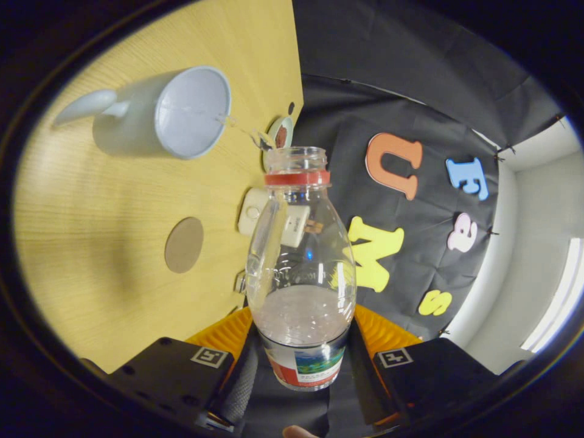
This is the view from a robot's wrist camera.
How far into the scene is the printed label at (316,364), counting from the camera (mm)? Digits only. 91
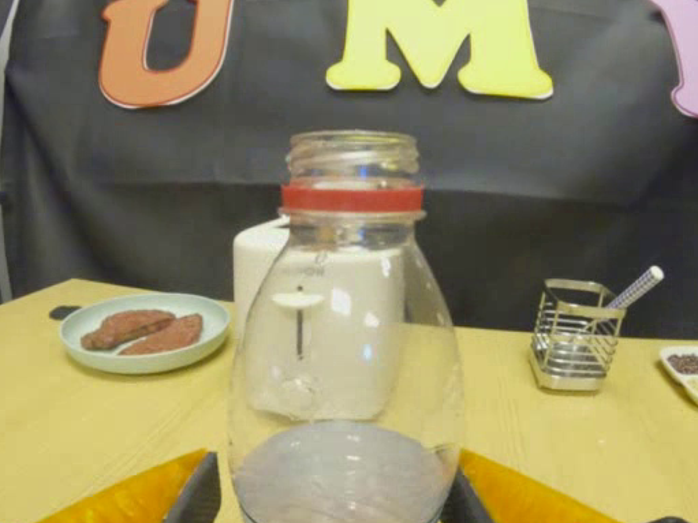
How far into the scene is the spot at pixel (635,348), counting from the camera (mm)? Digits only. 456
